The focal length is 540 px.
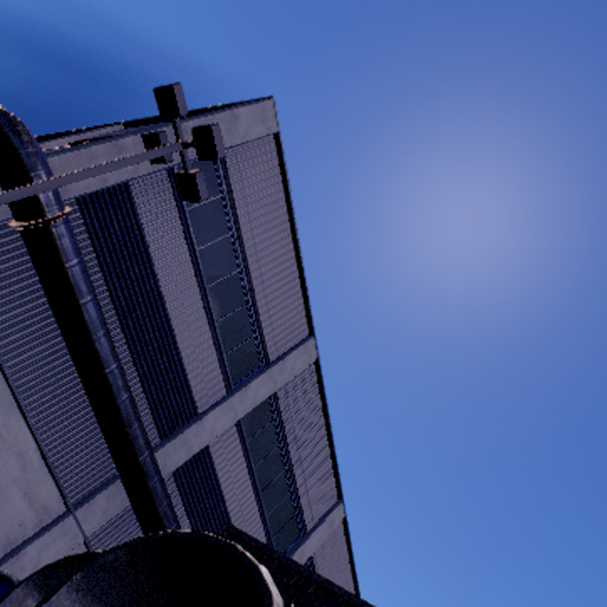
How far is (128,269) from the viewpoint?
13.5 metres

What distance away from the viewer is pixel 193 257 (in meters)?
15.1

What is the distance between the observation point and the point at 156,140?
1228cm

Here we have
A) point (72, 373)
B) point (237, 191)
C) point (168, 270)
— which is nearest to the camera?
point (72, 373)

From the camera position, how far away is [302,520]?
68.5 ft

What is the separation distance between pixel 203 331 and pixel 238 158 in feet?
16.9

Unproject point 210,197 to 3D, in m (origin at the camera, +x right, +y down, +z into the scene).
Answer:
(-2.73, -3.01, 15.45)

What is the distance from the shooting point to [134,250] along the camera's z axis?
13551 mm

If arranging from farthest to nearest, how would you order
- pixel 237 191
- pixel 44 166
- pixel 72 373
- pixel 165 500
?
pixel 237 191 → pixel 165 500 → pixel 72 373 → pixel 44 166

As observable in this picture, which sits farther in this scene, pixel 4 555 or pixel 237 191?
pixel 237 191

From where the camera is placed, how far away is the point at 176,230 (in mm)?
14507

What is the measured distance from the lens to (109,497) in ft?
44.3

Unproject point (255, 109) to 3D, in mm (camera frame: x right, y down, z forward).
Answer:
(-1466, -5575, 15968)

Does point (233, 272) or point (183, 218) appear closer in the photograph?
point (183, 218)

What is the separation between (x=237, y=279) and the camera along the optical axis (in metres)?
16.7

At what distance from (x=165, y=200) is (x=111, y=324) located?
3.54 m

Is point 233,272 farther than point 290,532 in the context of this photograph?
No

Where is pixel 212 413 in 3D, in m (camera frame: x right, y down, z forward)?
(-2.85, 3.36, 16.02)

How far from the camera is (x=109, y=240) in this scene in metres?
13.0

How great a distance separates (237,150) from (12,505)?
36.3 feet

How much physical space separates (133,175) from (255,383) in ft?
25.0

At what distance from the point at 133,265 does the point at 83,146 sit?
3.02 m

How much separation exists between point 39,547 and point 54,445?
2.47 meters
